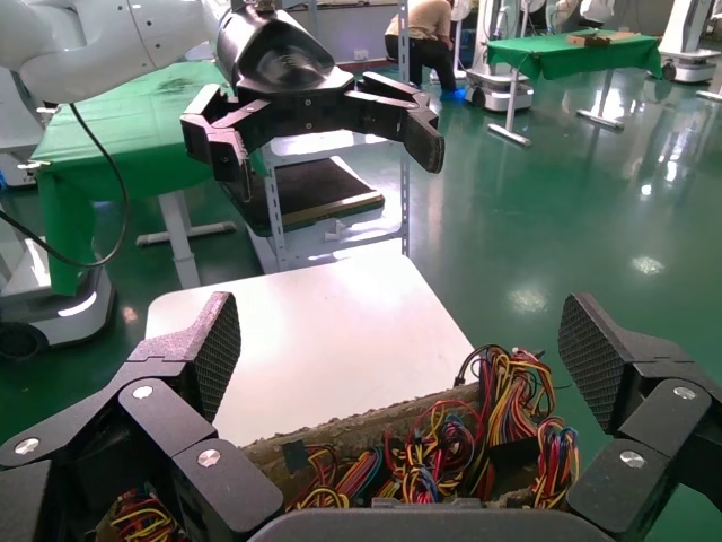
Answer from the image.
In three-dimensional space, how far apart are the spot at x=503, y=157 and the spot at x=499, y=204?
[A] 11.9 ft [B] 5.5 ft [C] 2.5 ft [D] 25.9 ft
[C] 2.5 ft
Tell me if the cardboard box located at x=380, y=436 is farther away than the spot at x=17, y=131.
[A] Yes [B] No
[B] No
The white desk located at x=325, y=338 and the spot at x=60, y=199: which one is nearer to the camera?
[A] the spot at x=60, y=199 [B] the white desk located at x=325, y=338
[B] the white desk located at x=325, y=338
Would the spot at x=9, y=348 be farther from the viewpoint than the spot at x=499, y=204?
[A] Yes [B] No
[B] No
